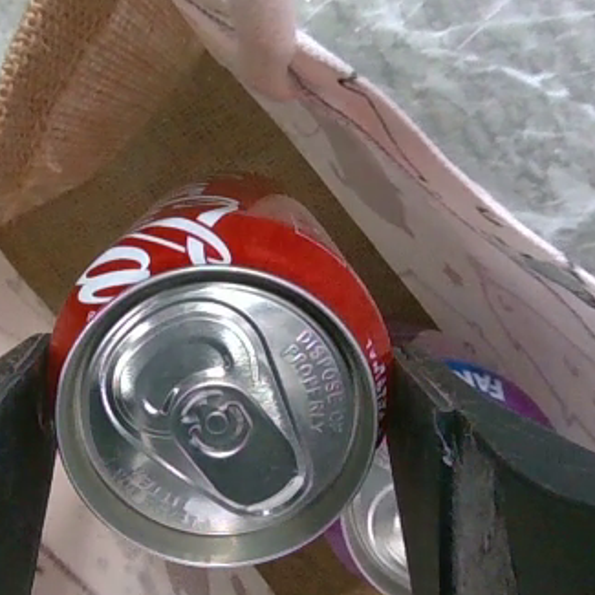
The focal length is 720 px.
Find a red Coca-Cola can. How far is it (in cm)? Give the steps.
Pixel: (220, 348)
Opposite edges: (113, 244), (325, 527)
Apparent size = sqrt((325 - 113)^2 + (527 - 244)^2) = 354 px
Real size ≈ 6.1 cm
Depth = focal length * real size / apparent size = 720 * 6.1 / 354 = 12.4 cm
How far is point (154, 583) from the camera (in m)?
0.19
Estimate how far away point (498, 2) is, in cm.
27.5
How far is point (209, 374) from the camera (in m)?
0.12
